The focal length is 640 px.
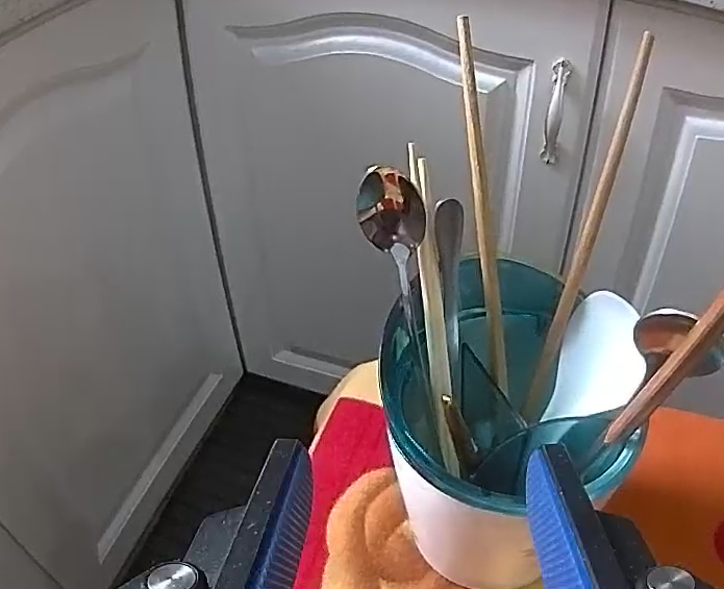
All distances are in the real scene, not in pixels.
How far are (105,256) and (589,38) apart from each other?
532 mm

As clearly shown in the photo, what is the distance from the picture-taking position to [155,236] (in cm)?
73.8

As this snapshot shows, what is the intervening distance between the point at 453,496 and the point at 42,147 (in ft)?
1.587

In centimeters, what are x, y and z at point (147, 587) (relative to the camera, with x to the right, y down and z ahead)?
(-3.0, 3.9, 7.8)

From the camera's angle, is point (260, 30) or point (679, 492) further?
point (260, 30)

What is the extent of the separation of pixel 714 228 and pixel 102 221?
63.5 centimetres

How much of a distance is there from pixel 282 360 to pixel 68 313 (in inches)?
16.66

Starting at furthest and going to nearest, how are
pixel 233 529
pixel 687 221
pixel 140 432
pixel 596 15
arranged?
pixel 140 432, pixel 687 221, pixel 596 15, pixel 233 529

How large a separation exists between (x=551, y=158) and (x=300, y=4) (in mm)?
296

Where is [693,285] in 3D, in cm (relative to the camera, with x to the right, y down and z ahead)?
(35.9, -1.2, 63.4)

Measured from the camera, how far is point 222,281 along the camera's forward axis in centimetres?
92.8

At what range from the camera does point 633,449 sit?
24.8 cm

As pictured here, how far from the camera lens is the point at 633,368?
26.5 centimetres

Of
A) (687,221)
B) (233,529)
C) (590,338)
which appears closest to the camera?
(233,529)

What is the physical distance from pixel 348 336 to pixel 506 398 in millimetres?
593

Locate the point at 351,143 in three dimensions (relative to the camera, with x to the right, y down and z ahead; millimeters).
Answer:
(-13, -164, 688)

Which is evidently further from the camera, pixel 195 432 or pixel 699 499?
pixel 195 432

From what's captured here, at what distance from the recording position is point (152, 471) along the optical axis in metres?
0.834

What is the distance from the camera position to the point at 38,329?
575 millimetres

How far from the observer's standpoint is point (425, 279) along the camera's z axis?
11.36 inches

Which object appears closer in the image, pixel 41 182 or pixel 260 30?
pixel 41 182

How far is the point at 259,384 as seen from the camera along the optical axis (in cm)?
105.1

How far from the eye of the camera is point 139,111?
64.6 centimetres
